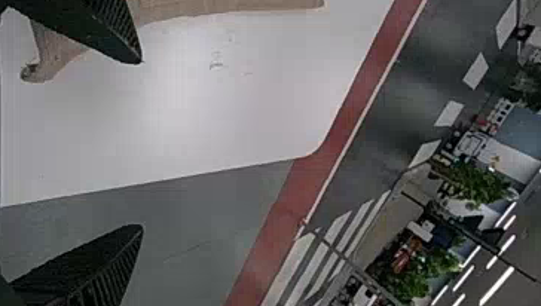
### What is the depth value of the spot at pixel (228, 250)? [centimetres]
Depth: 252.5 cm.

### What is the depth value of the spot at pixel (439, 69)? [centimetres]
Depth: 420.2 cm.

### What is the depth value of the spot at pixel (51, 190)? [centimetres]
Depth: 27.3 cm.

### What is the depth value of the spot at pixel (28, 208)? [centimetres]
Depth: 116.0 cm.

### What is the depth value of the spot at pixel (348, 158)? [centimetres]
Depth: 344.9 cm.

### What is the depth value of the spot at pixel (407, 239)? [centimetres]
Depth: 1203.9 cm.

